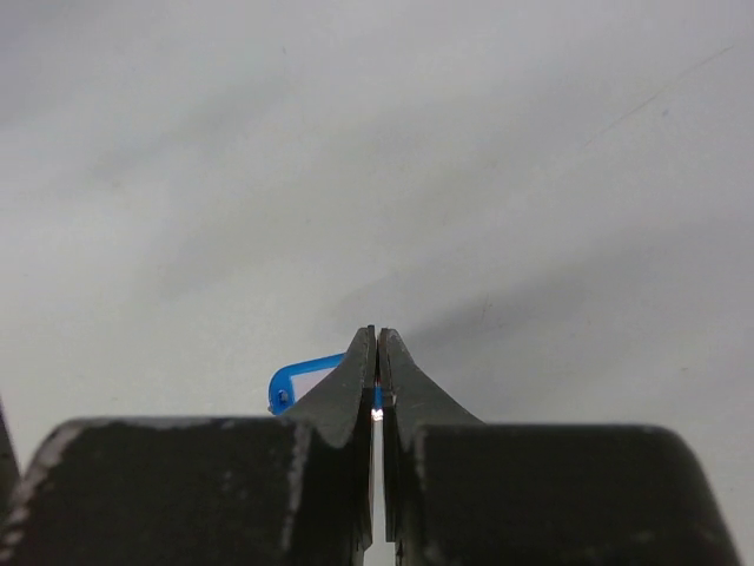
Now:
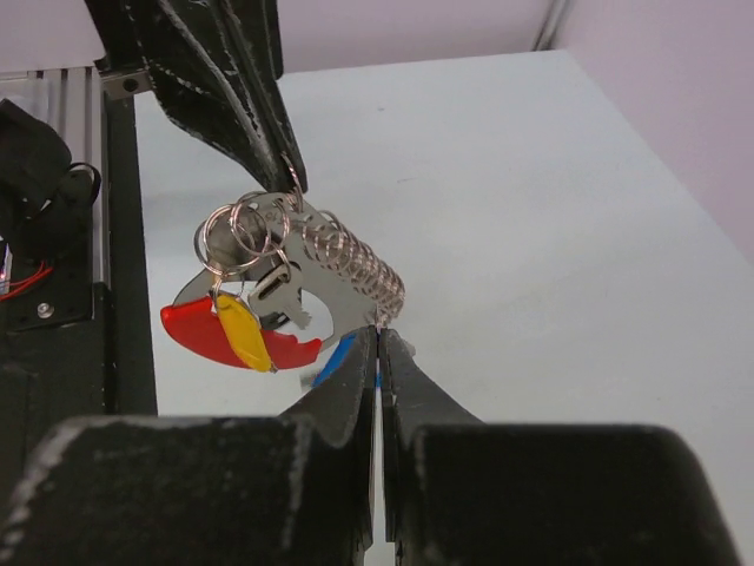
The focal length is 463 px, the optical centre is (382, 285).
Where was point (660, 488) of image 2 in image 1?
on the gripper
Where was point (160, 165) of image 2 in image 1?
out of view
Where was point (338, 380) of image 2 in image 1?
on the gripper
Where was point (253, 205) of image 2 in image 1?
moved
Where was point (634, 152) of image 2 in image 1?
out of view
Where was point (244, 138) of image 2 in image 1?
moved
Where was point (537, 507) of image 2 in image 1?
on the gripper
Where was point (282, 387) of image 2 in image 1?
[201, 355]
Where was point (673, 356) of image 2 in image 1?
out of view
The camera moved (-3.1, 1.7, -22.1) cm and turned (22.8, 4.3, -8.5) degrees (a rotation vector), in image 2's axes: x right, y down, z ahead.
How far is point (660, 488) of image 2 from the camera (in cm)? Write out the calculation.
Match in image 1: it moves with the camera, so can't triangulate
Depth ≈ 3.1 cm
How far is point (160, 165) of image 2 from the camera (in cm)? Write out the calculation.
Match in image 1: out of view, so can't triangulate
Depth ≈ 56.5 cm
